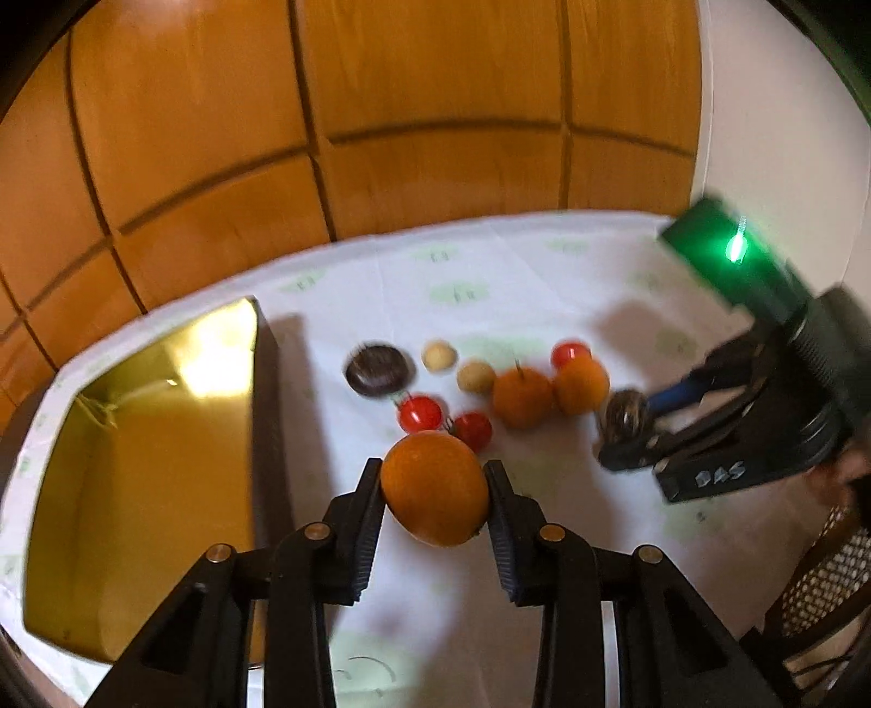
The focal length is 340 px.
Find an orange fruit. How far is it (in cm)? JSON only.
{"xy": [434, 485], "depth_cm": 9.4}
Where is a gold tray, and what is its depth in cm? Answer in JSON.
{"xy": [167, 458], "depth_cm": 20.6}
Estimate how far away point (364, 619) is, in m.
0.132
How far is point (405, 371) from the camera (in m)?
0.235
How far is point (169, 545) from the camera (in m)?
0.154
